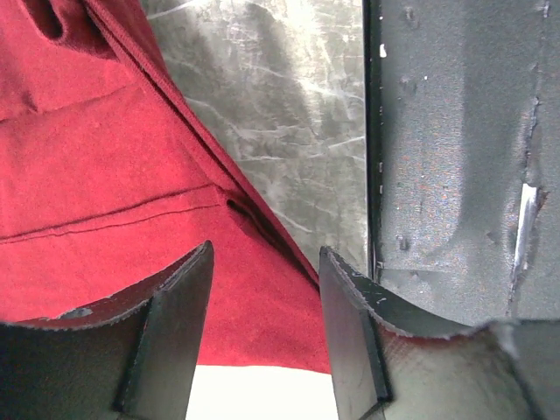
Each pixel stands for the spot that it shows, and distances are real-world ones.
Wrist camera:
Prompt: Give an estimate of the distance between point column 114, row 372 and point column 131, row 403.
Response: 16 mm

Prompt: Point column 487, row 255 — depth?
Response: 160 mm

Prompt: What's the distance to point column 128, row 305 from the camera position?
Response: 80 mm

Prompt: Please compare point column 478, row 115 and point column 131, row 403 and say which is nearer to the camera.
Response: point column 131, row 403

